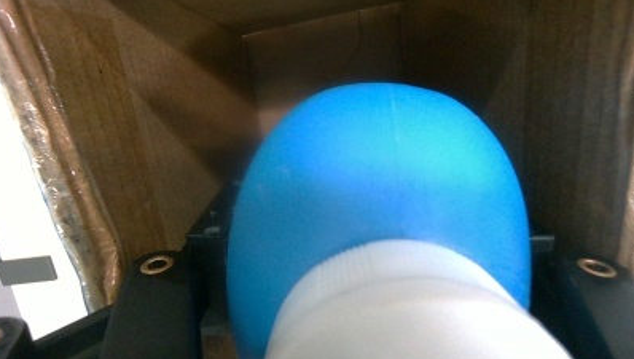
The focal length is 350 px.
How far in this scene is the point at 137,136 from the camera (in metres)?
0.083

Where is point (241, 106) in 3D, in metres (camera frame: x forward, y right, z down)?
(0.172, -0.038, -0.037)

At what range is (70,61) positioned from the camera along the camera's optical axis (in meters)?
0.065

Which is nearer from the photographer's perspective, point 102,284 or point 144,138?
point 102,284

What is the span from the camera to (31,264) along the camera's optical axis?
273mm

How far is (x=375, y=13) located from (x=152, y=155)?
0.155 meters

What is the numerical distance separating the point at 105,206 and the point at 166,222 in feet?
0.056

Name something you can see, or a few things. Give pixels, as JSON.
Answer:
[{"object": "white ribbed cap", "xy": [399, 302]}]

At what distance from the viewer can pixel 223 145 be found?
140mm

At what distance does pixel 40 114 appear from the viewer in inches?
2.27

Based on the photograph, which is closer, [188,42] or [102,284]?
[102,284]

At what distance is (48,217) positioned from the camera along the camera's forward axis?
26.2cm

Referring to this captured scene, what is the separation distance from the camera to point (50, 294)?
0.916 feet

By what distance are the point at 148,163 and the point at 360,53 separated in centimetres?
14.8

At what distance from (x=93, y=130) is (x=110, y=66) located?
1.7cm

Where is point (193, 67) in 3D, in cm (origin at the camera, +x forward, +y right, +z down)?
(12.0, -4.3, -3.9)

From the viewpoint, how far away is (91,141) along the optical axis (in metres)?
0.068

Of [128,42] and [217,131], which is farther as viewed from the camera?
[217,131]
